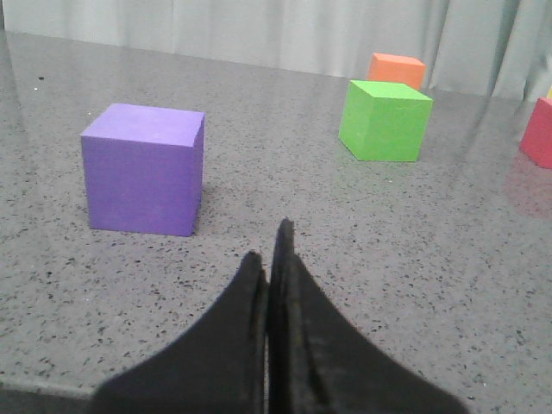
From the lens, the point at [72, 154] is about 339 mm away.
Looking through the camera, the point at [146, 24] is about 718 mm away.
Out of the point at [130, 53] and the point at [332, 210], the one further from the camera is the point at [130, 53].
